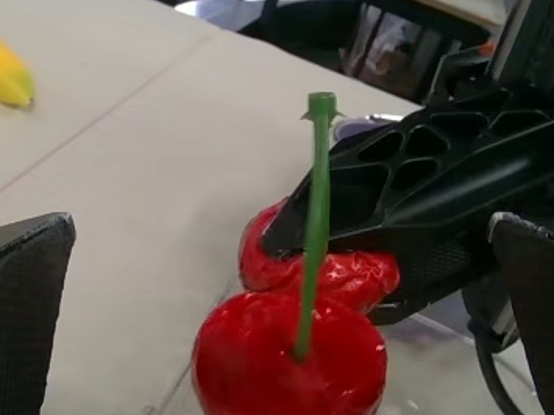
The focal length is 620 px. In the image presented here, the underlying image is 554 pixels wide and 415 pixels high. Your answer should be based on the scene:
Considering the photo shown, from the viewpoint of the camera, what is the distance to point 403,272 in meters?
0.113

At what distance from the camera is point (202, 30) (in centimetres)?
68.9

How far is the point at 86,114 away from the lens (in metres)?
0.464

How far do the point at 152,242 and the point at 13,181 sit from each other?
97 mm

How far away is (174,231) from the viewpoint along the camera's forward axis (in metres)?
0.389

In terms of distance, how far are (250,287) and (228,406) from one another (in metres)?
0.021

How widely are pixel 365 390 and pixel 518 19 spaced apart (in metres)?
0.089

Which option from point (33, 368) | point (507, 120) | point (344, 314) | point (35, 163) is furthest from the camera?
point (35, 163)

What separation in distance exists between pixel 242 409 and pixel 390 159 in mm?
53

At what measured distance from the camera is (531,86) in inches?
5.47

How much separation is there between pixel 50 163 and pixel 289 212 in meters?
0.335

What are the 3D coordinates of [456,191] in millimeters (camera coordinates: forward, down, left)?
(115, -3, -33)

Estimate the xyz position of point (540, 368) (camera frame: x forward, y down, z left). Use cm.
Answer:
(9.0, 2.3, -3.7)

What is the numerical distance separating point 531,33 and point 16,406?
123mm

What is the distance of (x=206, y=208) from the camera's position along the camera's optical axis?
0.420 metres

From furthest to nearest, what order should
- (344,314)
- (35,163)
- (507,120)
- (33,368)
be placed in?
(35,163) > (507,120) > (344,314) > (33,368)

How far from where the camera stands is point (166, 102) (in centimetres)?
52.2

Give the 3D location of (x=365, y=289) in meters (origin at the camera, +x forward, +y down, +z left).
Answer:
(0.109, 0.014, -0.015)

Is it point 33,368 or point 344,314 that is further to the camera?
point 344,314

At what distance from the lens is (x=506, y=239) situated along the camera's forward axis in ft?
0.326

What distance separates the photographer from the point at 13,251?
7.5 centimetres

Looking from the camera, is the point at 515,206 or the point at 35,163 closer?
the point at 515,206
